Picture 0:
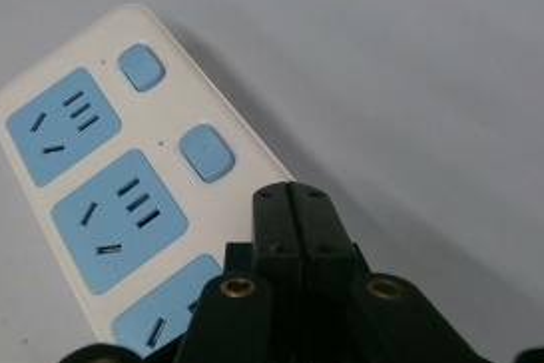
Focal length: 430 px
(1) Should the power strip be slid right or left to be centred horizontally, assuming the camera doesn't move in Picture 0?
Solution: right
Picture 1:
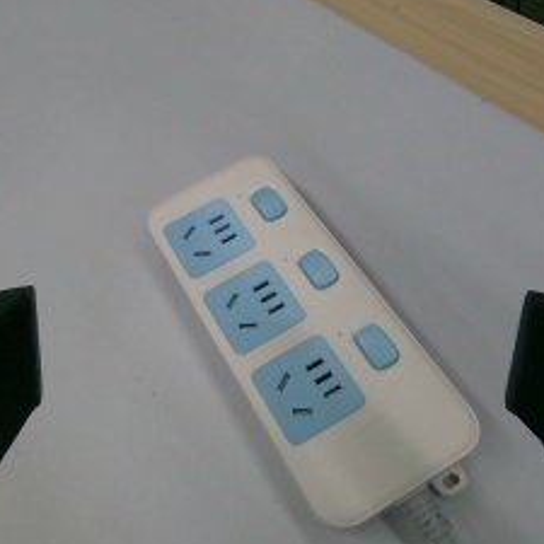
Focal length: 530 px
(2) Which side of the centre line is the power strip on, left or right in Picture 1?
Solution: right
